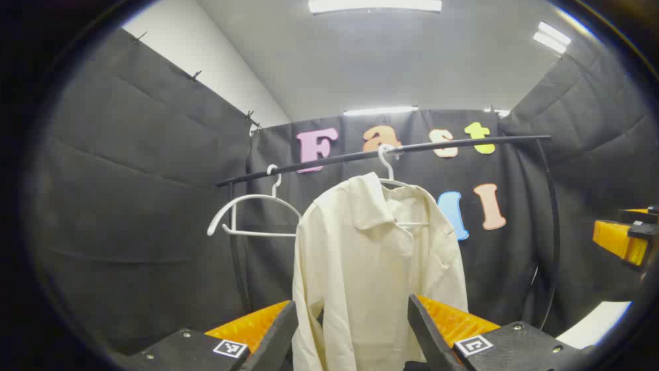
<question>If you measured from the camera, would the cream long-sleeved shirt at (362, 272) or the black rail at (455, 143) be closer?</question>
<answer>The cream long-sleeved shirt</answer>
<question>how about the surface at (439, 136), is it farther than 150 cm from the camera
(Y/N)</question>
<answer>N</answer>
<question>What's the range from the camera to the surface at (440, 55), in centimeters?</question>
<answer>165.2 cm</answer>
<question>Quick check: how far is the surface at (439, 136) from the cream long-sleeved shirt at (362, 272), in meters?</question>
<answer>1.143 m</answer>
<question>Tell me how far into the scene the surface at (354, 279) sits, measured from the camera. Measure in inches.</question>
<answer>13.2 in</answer>
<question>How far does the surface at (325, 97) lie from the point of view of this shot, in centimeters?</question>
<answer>259.7 cm</answer>
